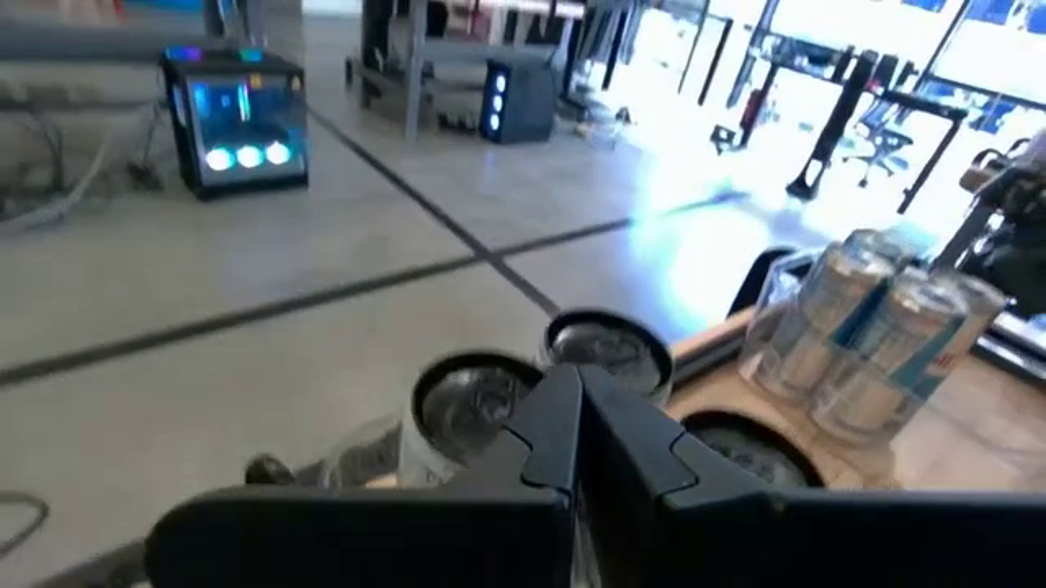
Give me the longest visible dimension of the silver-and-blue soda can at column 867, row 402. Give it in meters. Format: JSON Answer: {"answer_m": 0.145}
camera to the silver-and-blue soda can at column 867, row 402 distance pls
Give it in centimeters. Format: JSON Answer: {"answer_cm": 41.6}
